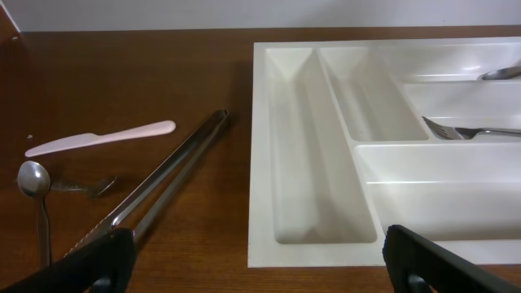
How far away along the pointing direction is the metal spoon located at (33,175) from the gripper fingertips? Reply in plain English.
15.5 cm forward.
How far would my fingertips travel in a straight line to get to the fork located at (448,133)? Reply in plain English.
It's 32.9 cm.
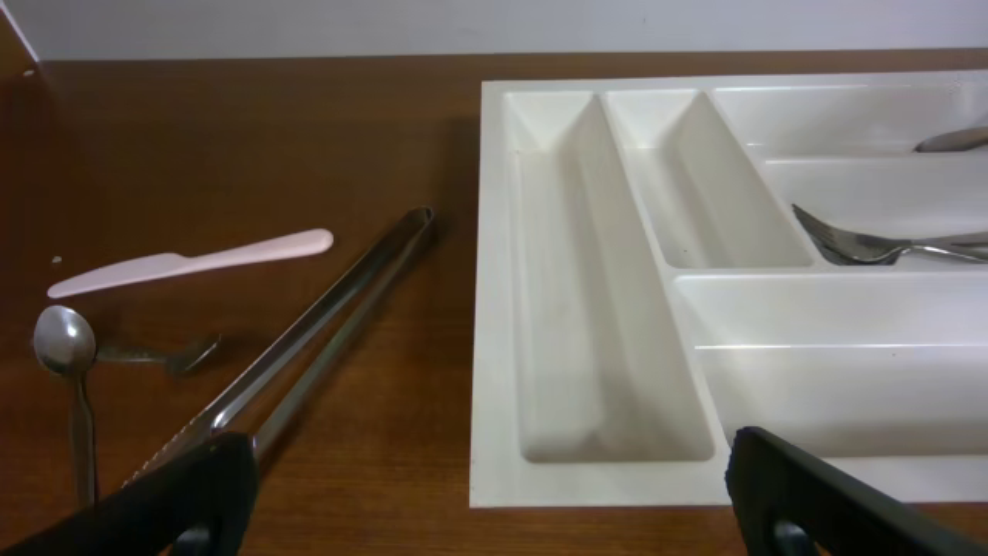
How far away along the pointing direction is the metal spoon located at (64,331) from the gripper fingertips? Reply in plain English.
15.6 cm forward.
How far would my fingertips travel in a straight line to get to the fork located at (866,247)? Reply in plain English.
It's 33.8 cm.
